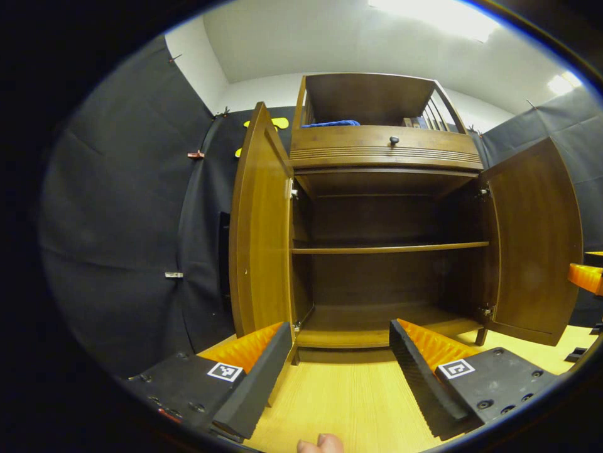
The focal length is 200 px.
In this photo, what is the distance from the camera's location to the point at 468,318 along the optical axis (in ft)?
1.369

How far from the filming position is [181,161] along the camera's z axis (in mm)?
853

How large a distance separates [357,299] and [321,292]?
0.165m

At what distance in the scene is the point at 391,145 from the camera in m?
0.462

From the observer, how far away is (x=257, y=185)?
275 mm

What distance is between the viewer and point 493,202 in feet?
1.091

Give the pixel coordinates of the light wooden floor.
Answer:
(350,402)

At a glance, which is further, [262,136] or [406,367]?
[262,136]

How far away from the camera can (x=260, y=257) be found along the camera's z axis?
0.291 metres

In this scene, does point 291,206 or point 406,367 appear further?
point 291,206

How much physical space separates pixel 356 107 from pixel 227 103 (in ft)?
3.293

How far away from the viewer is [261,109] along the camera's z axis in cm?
24.7

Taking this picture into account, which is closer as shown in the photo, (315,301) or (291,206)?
(291,206)

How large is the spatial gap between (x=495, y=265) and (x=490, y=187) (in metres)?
0.239

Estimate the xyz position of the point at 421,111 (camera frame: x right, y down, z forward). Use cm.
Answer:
(55.7, -65.7, 70.5)

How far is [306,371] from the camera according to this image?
42.9 cm

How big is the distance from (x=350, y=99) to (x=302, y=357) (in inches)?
46.65

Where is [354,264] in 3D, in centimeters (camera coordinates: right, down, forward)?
(22.7, 18.9, 83.5)

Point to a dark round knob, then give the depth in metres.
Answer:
[394, 140], 0.445 metres

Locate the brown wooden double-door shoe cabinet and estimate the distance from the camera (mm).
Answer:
(384, 251), 438 mm
